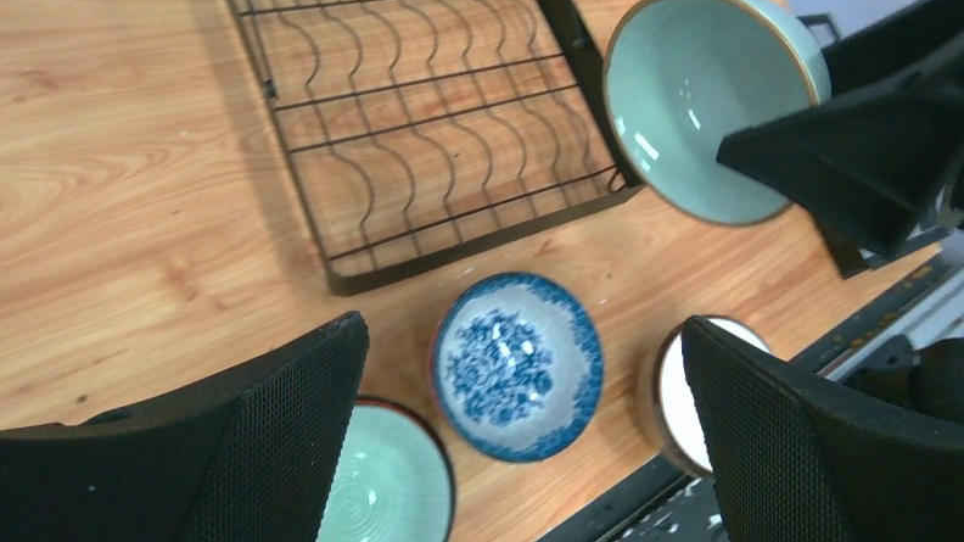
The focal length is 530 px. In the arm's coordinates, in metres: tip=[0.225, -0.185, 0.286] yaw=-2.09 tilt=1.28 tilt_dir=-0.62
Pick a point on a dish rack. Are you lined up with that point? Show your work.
Dish rack: at (427, 59)
Going straight down, the gripper lands at: (405, 410)
Gap right in the image ≈ -0.016 m (as if seen from straight overhead; perspective puts the point's pixel right of the landing spot)
Gap up in the image ≈ 0.317 m
Image right, in the arm's axes = (cos(yaw), sin(yaw)) = (cos(-2.09), sin(-2.09)) = (-0.496, -0.868)
Image up, in the arm's axes = (-sin(yaw), cos(yaw)) = (0.868, -0.496)
Move = gap right × image right + gap up × image up = -0.016 × (-0.496, -0.868) + 0.317 × (0.868, -0.496) = (0.283, -0.143) m
Goal = tip + move = (0.225, -0.185) + (0.283, -0.143) = (0.508, -0.328) m
Length of the move = √(0.283² + (-0.143)²) = 0.317 m
Lined up (within 0.02 m)? 0.317 ≥ 0.02, so no
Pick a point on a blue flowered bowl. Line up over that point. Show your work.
Blue flowered bowl: at (517, 347)
Going straight down, the gripper lands at: (405, 410)
Gap right in the image ≈ 0.069 m
Gap up in the image ≈ 0.044 m
Image right, in the arm's axes = (cos(yaw), sin(yaw)) = (cos(-2.09), sin(-2.09)) = (-0.496, -0.868)
Image up, in the arm's axes = (-sin(yaw), cos(yaw)) = (0.868, -0.496)
Move = gap right × image right + gap up × image up = 0.069 × (-0.496, -0.868) + 0.044 × (0.868, -0.496) = (0.004, -0.082) m
Goal = tip + move = (0.225, -0.185) + (0.004, -0.082) = (0.229, -0.267) m
Length of the move = √(0.004² + (-0.082)²) = 0.082 m
Lined up before the move (within 0.02 m)? 0.082 ≥ 0.02, so no
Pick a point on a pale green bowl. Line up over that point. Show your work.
Pale green bowl: at (715, 61)
Going straight down, the gripper lands at: (405, 410)
Gap right in the image ≈ 0.107 m
Gap up in the image ≈ 0.152 m
Image right, in the arm's axes = (cos(yaw), sin(yaw)) = (cos(-2.09), sin(-2.09)) = (-0.496, -0.868)
Image up, in the arm's axes = (-sin(yaw), cos(yaw)) = (0.868, -0.496)
Move = gap right × image right + gap up × image up = 0.107 × (-0.496, -0.868) + 0.152 × (0.868, -0.496) = (0.079, -0.168) m
Goal = tip + move = (0.225, -0.185) + (0.079, -0.168) = (0.304, -0.353) m
Length of the move = √(0.079² + (-0.168)²) = 0.186 m
Lined up before the move (within 0.02 m)? 0.186 ≥ 0.02, so no
